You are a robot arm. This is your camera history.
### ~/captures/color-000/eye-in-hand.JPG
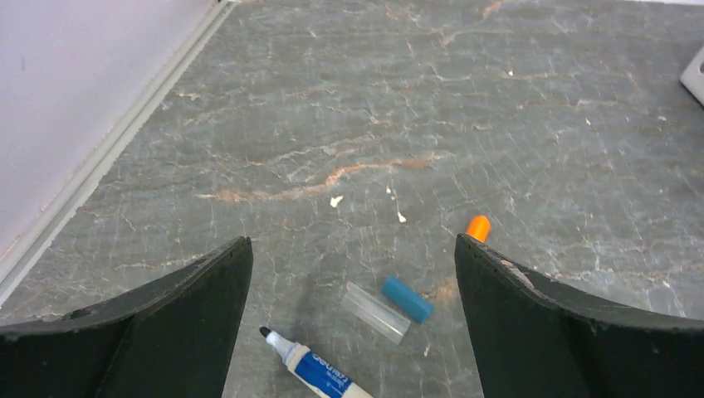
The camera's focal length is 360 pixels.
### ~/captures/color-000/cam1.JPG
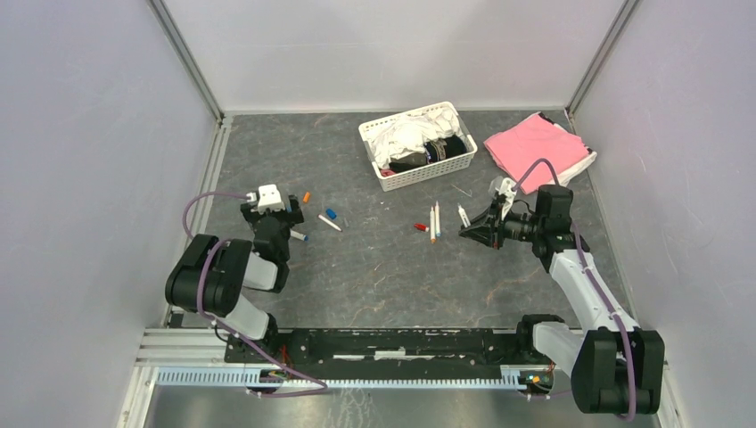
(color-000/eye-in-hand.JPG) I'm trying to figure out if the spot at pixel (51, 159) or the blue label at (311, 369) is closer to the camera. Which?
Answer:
The blue label at (311, 369)
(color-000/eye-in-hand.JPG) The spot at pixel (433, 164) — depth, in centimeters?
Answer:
About 26.8 centimetres
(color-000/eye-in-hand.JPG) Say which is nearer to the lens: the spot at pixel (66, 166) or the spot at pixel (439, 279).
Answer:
The spot at pixel (439, 279)
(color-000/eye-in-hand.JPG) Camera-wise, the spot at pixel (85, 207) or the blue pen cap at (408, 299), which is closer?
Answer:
The blue pen cap at (408, 299)
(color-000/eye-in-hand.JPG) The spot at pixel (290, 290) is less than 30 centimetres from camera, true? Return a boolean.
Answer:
True
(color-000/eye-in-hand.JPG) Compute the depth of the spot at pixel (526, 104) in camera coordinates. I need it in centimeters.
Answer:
About 30.0 centimetres
